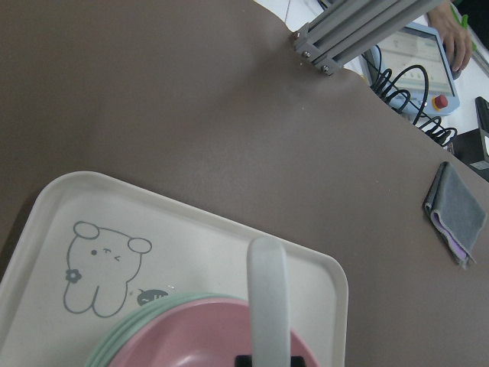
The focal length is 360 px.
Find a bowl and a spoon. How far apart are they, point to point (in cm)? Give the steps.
Bowl: pixel (207, 339), depth ≈ 24.5 cm
Spoon: pixel (267, 299), depth ≈ 13.6 cm
Difference in the image plane ≈ 7.2 cm
Depth difference = 24.5 − 13.6 = 10.9 cm
Total distance = √(difference in the image plane² + depth difference²) = √(7.2² + 10.9²) = 13.1 cm
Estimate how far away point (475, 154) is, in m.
0.789
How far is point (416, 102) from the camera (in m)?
0.715
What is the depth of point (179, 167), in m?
0.321
